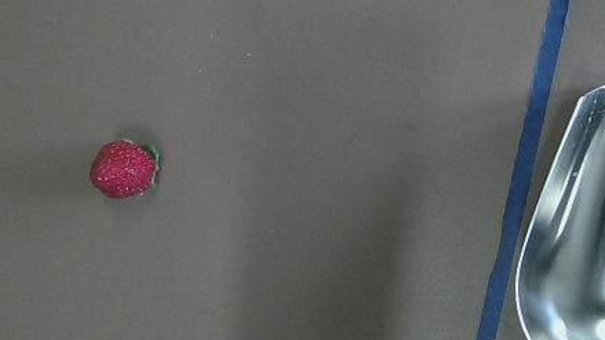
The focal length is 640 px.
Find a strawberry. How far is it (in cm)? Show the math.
Position in the image: (124, 170)
Opposite edges: (118, 197), (131, 142)
Apparent size = √((131 − 118)² + (197 − 142)²) = 57 px
Physical size ≈ 3.0 cm
Depth = focal length × physical size / apparent size = 640 × 3.0 / 57 = 33.7 cm
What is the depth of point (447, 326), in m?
0.341
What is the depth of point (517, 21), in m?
0.329
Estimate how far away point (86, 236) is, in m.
0.364
